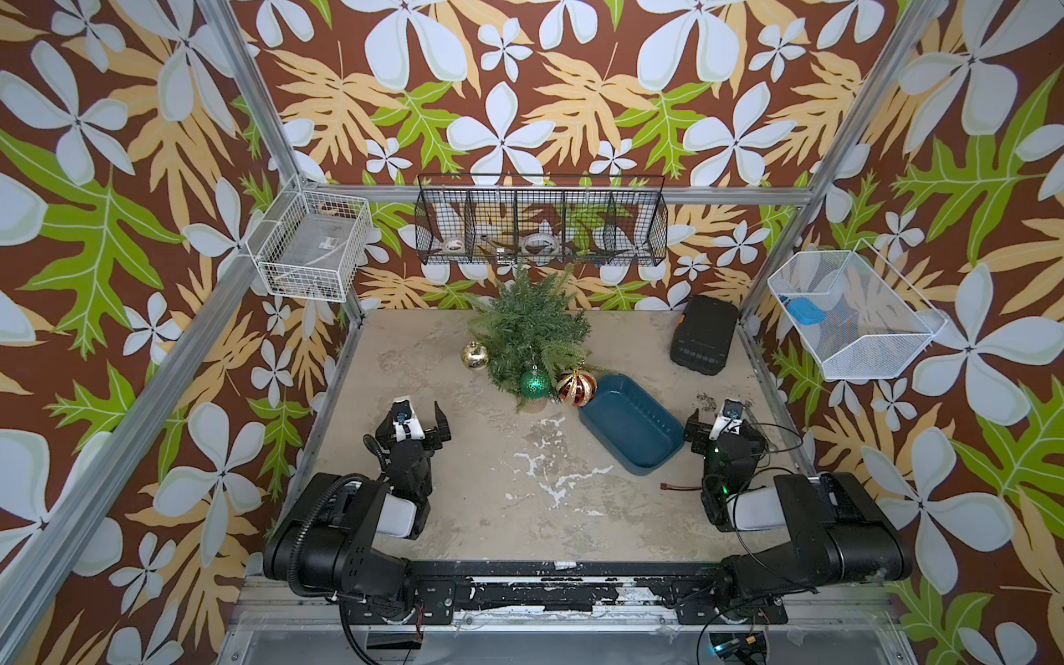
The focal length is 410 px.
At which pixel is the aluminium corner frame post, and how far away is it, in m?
(226, 286), 0.707 m
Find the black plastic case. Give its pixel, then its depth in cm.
(704, 331), 115.0 cm
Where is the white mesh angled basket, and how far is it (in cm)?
(874, 323), 79.5 cm
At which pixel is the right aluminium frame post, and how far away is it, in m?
(907, 35), 0.716 m
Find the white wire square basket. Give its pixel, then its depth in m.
(313, 244), 0.875 m
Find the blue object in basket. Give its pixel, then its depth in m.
(804, 310), 0.877 m
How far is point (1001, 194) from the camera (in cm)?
57.7
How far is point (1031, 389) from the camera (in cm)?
53.7
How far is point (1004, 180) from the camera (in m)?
0.57
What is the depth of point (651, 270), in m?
1.16
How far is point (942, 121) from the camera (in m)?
0.67
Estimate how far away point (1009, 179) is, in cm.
56.8
